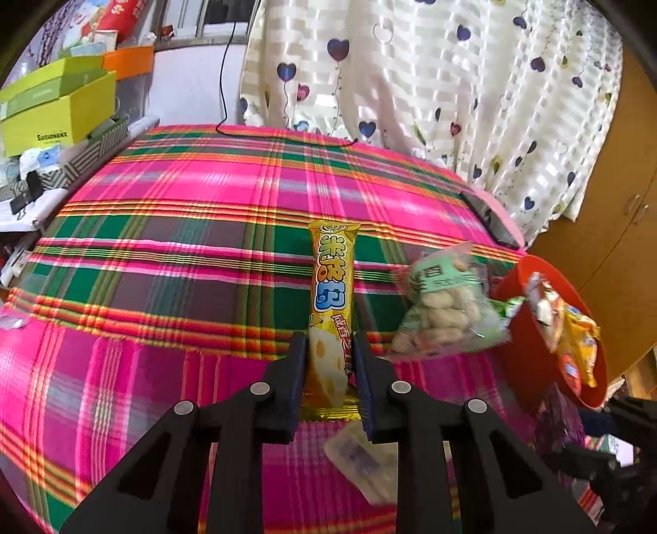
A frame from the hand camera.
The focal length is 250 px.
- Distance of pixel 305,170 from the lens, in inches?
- As far as I can tell, pixel 305,170 is 13.6 in from the camera.
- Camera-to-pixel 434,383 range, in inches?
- In this image, the depth of pixel 434,383 is roughly 6.6 in.
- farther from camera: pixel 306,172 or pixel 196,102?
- Comparing how far pixel 306,172 and pixel 196,102 are from the camera, the farther is pixel 196,102.
